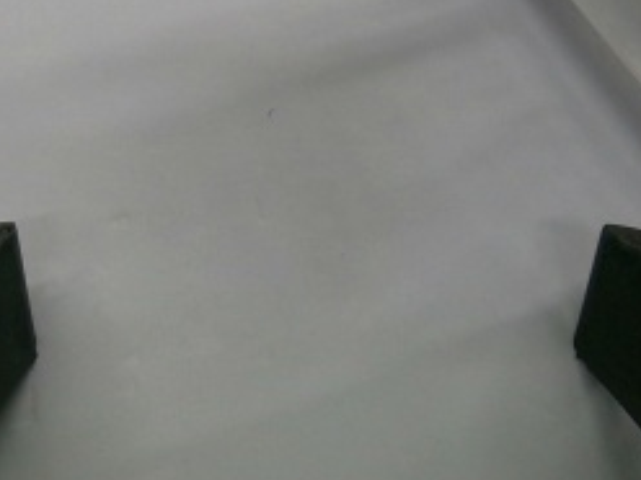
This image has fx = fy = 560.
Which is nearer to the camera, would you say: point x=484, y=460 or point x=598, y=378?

Point x=598, y=378 is closest.

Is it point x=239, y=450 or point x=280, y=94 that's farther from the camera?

Point x=280, y=94, it's more distant.

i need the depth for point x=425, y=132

About 15.0 centimeters from the camera.

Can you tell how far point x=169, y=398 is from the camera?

Depth: 12.1 centimeters.

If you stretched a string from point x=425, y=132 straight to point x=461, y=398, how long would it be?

Best guess: 6.7 centimeters.

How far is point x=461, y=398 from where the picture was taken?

The depth is 12.7 centimeters.

